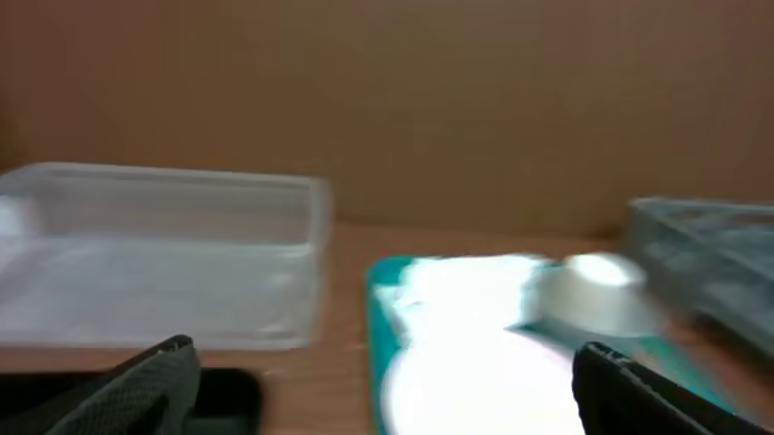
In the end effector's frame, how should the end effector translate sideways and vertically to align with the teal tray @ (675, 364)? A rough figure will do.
Aligning the claw with the teal tray @ (675, 364) in the gripper's own frame takes 11 in to the right and 9 in down.

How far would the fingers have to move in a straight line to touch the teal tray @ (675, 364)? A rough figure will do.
The Euclidean distance from the gripper fingertips to the teal tray @ (675, 364) is 17 in.

